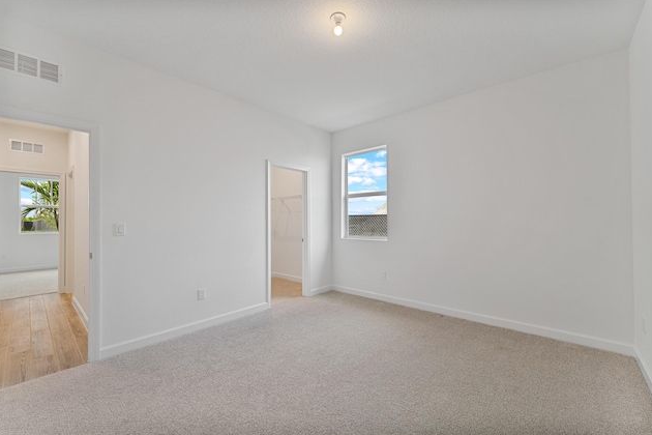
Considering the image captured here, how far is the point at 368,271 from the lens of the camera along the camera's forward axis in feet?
15.2

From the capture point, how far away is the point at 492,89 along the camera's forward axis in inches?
134

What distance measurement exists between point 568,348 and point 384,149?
10.4 feet

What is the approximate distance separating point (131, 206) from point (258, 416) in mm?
2223

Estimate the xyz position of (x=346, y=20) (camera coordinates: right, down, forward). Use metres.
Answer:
(0.15, -1.50, 2.26)

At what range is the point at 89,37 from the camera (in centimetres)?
250

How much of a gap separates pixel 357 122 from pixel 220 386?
3.88 metres

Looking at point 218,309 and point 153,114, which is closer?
point 153,114

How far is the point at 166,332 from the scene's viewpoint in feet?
10.1

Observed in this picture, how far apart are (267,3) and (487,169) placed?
2.84 meters

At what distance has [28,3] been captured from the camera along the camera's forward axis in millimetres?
2093

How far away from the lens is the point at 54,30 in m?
2.40

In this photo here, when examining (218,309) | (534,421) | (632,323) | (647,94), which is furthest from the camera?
(218,309)

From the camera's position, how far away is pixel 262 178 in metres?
4.07

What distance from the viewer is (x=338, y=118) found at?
4.44m

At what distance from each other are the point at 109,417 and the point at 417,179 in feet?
12.6

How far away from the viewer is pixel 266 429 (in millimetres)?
1726

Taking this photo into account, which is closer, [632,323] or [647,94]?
[647,94]

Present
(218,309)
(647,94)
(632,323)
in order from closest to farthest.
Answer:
(647,94)
(632,323)
(218,309)

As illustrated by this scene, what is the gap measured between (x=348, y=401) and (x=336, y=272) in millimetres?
3138

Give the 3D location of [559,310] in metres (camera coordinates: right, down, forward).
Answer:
(2.34, 0.93, 2.99)

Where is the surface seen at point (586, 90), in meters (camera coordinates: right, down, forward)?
(2.48, -1.21, 2.83)

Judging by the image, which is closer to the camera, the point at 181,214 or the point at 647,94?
the point at 647,94
